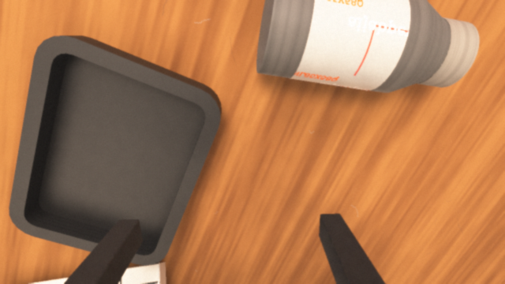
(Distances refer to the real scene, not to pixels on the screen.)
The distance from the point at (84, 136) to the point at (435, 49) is 18 cm.
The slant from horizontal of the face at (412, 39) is 5 deg.
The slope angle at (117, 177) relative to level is 0 deg.
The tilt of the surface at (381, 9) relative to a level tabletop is 31 deg.
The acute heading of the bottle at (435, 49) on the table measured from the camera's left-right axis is 9 deg.
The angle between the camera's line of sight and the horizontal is 69 deg.
